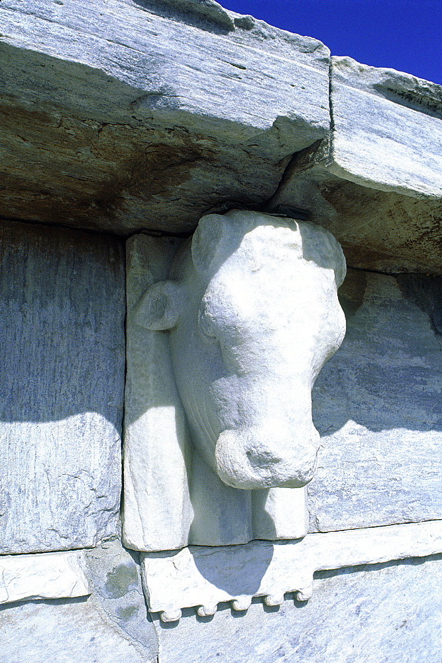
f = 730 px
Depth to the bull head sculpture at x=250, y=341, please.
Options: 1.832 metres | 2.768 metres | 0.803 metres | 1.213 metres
1.213 metres
